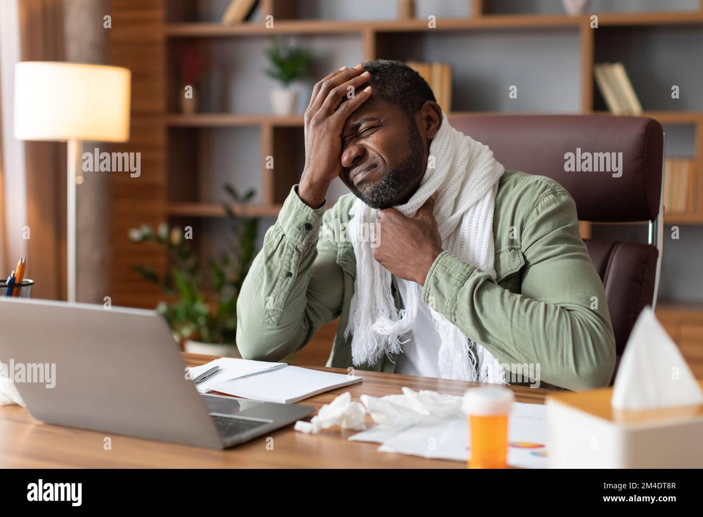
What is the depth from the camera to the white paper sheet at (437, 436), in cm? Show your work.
Edge pixels: (351, 437), (546, 437)
Real span across the line of sight ≈ 21.3 cm
Span in pixels = 546 - 351 = 195 px
Focal length ≈ 790 px
Depth = focal length * real span / span in pixels = 790 * 21.3 / 195 = 86.3 cm
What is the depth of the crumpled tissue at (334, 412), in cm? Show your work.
Edge pixels: (294, 425), (365, 421)
Real span across the line of sight ≈ 8.2 cm
Span in pixels = sqrt((365 - 294)^2 + (425 - 421)^2) = 71 px
Depth = focal length * real span / span in pixels = 790 * 8.2 / 71 = 91.2 cm
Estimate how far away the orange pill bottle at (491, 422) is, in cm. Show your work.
Edge pixels: (488, 386), (488, 468)
Real span across the line of sight ≈ 7.9 cm
Span in pixels = 468 - 386 = 82 px
Depth = focal length * real span / span in pixels = 790 * 7.9 / 82 = 76.1 cm
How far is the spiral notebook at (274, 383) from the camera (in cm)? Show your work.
Edge pixels: (188, 369), (349, 385)
Real span across the line of sight ≈ 23.6 cm
Span in pixels = sqrt((349 - 188)^2 + (385 - 369)^2) = 162 px
Depth = focal length * real span / span in pixels = 790 * 23.6 / 162 = 115.1 cm
